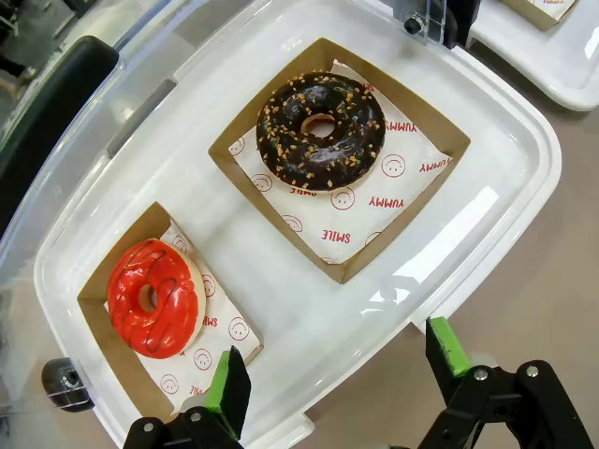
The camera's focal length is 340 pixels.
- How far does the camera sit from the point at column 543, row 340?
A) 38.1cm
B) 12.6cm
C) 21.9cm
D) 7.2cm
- C
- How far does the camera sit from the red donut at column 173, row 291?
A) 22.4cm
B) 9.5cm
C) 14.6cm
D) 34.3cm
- A
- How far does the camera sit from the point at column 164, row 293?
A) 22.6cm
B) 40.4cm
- A
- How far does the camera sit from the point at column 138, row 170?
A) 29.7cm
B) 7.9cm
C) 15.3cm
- A
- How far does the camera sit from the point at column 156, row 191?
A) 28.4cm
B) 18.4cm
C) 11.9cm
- A
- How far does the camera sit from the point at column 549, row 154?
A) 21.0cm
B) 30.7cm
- A
